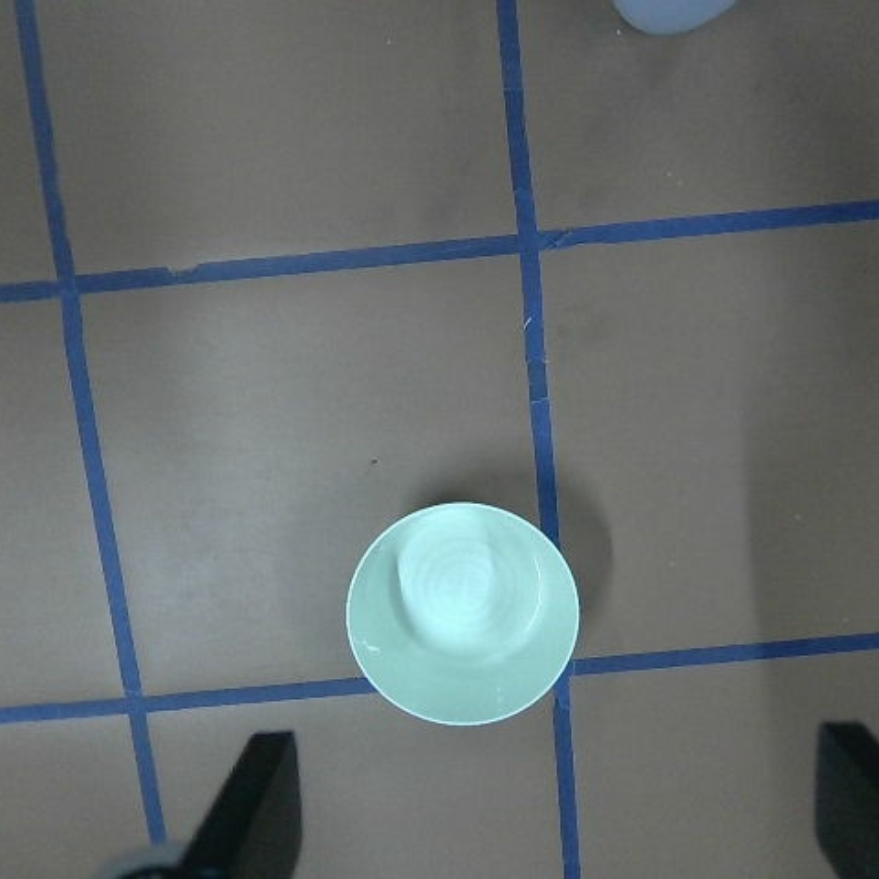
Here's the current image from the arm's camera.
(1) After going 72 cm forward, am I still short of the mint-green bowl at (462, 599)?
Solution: no
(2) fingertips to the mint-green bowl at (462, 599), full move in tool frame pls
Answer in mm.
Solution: 28 mm to the left, 66 mm down, 310 mm forward
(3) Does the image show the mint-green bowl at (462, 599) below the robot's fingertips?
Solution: no
